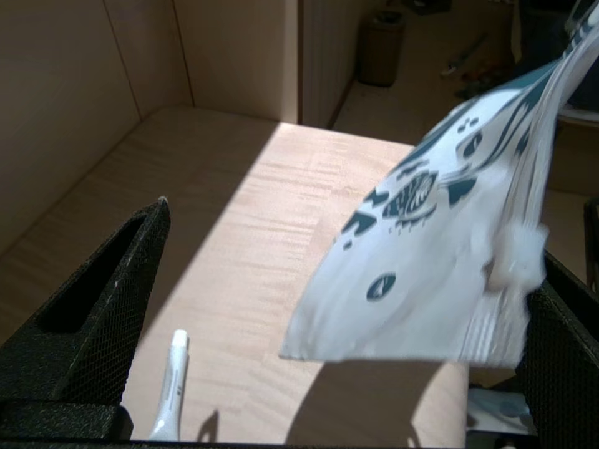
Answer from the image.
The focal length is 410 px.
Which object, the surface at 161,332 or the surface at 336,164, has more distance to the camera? surface at 336,164
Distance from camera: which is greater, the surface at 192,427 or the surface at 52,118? surface at 52,118
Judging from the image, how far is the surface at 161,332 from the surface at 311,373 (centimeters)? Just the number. 10.4
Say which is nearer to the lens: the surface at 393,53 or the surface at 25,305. surface at 25,305
